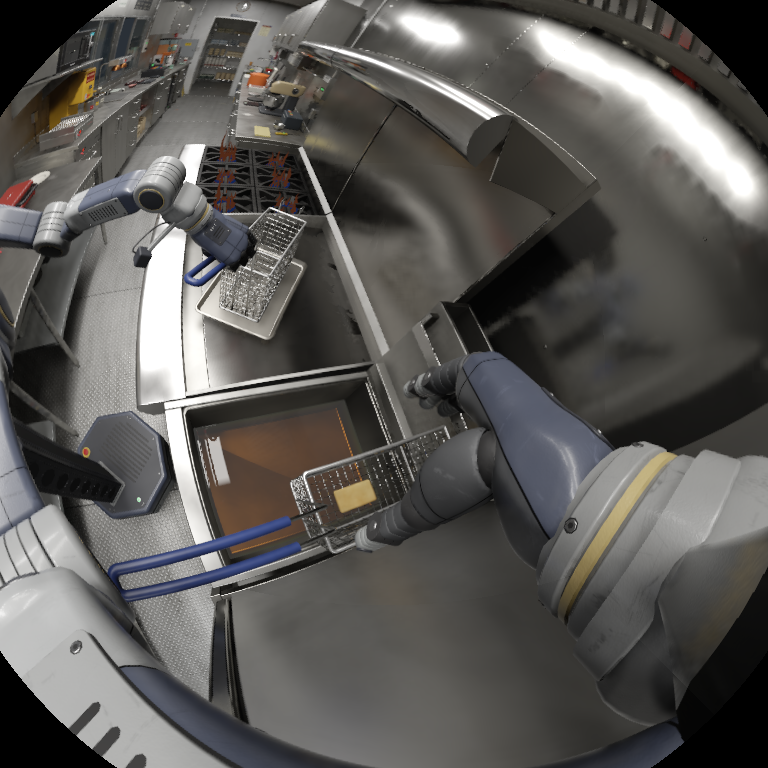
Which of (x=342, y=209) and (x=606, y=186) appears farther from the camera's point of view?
(x=342, y=209)

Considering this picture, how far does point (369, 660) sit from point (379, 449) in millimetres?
344

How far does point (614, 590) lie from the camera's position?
3.0 centimetres

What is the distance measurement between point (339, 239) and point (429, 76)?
0.830 meters

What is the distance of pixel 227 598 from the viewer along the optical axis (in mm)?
416

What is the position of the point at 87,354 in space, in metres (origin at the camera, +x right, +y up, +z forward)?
(-1.840, 0.183, 1.045)

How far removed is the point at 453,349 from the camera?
0.586m

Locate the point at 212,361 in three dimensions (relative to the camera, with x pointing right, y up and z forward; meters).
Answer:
(-0.471, 0.062, 0.674)

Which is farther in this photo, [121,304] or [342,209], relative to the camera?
[121,304]

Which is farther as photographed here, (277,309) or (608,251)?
(277,309)

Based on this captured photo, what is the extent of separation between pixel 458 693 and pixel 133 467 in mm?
1427

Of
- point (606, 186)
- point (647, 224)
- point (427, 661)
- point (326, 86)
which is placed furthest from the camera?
point (326, 86)

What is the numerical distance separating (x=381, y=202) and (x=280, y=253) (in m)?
0.416

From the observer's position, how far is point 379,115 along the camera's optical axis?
2.373 ft

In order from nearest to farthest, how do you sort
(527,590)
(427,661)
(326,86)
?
(427,661)
(527,590)
(326,86)

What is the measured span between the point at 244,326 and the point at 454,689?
2.931 feet

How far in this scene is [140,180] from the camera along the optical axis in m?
0.202

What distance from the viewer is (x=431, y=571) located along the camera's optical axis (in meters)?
0.346

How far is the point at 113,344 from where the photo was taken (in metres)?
1.173

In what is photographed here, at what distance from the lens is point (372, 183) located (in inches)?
32.63

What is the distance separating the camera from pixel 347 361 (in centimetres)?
90.7

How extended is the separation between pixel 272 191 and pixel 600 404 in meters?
1.538

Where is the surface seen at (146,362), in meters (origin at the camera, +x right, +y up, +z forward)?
(-0.614, 0.056, 0.546)
